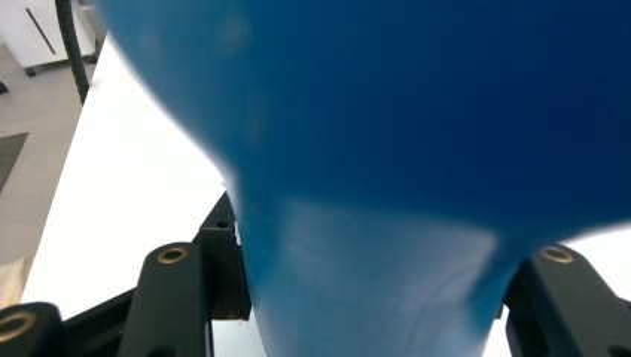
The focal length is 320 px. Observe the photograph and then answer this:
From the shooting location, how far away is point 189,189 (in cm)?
22.0

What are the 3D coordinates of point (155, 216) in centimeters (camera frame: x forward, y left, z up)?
(20.4, 10.0, -2.4)

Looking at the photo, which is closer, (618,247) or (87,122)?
(618,247)

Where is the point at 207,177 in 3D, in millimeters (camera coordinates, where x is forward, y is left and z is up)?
(229, 76, 0)

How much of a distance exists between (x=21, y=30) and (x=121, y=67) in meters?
1.878

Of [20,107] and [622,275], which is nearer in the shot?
[622,275]

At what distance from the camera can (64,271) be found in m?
0.177

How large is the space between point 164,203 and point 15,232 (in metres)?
1.141

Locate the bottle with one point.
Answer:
[387, 134]

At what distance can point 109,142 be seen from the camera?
0.264 metres

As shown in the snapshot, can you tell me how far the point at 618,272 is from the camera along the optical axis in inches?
6.54

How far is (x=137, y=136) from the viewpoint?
269 mm

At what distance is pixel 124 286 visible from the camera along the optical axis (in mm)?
169

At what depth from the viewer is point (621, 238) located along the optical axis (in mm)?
182

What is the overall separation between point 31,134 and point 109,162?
1551 millimetres

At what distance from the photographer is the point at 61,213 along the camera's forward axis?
208 mm

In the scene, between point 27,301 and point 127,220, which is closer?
point 27,301
